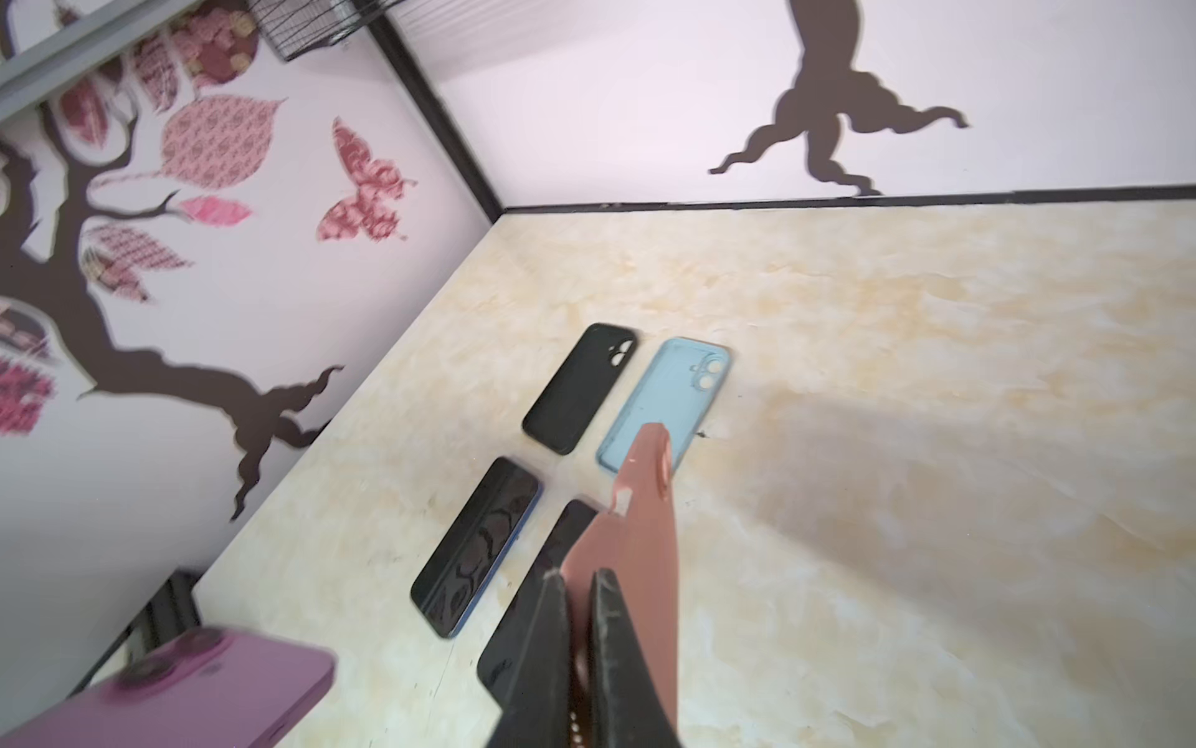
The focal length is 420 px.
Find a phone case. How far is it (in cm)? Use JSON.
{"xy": [575, 393], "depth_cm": 45.5}
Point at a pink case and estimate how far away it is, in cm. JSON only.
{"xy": [243, 684], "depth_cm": 15.1}
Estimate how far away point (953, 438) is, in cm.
28.9
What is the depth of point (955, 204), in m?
0.42
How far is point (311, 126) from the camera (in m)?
0.62
